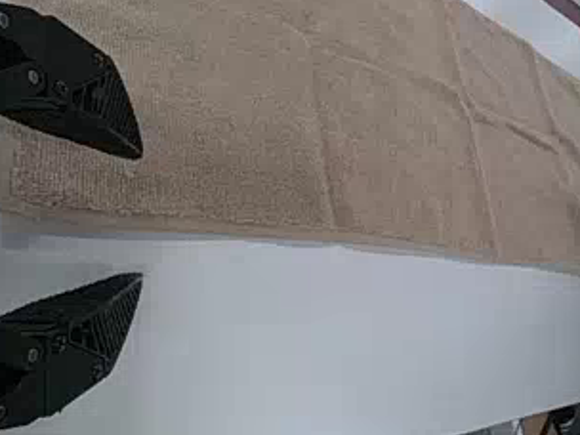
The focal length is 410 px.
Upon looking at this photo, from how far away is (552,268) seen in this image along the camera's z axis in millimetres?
443

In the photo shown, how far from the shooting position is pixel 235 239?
0.801 ft

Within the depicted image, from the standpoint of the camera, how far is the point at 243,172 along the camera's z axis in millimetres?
254

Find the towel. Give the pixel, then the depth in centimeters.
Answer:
(245, 130), 26.4 centimeters

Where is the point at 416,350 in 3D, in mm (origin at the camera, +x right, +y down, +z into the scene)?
(92, 96, 298)

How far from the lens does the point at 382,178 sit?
1.068 ft

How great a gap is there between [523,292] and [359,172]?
0.220 m

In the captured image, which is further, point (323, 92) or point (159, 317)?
point (323, 92)

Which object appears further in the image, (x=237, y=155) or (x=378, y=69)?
(x=378, y=69)

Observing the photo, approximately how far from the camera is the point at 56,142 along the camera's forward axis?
0.200m

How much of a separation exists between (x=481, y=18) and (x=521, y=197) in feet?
0.842

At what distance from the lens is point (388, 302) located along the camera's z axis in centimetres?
29.7

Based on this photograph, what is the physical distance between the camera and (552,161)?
51.7cm

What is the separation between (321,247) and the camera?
0.278 meters

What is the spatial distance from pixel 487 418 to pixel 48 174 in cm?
34.3

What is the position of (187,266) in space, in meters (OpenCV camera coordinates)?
(-0.055, 0.026, 0.224)

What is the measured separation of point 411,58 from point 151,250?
1.043 feet

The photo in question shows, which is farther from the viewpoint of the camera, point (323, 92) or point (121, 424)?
point (323, 92)
